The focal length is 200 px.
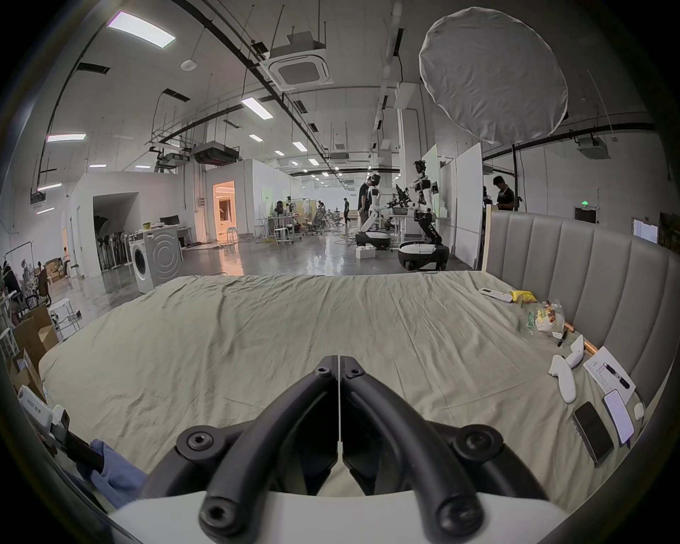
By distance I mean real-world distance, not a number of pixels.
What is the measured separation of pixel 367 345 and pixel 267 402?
0.878 ft

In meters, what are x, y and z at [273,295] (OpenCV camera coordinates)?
(-0.270, 0.094, 0.782)

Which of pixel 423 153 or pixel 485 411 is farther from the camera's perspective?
pixel 423 153

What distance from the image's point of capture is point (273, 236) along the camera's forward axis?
20.464 ft

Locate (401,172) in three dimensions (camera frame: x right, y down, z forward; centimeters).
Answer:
(182.9, -299.3, 537.1)

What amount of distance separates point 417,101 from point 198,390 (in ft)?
24.367

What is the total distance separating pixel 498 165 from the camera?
19.930 ft

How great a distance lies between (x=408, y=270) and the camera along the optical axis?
2.688 m

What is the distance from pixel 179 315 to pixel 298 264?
285.3 centimetres

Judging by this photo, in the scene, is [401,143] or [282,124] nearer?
[401,143]

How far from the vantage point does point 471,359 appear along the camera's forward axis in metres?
0.375

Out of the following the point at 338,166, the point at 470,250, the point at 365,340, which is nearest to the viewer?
the point at 365,340

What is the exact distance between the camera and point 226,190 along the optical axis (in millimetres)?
6454

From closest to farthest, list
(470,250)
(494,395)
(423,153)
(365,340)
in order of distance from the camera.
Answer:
(494,395) → (365,340) → (470,250) → (423,153)

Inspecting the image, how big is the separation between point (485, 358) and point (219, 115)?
6.101m

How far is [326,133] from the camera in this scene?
661.6 centimetres

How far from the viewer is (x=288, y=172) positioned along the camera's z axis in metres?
7.225

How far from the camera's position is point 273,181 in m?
7.135

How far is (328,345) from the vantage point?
1.567ft

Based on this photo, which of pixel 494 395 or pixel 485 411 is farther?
pixel 494 395

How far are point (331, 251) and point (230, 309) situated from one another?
3553 millimetres

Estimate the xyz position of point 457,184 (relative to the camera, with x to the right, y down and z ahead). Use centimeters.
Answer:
(195.8, -146.1, 278.2)

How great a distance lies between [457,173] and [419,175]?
3.058 ft
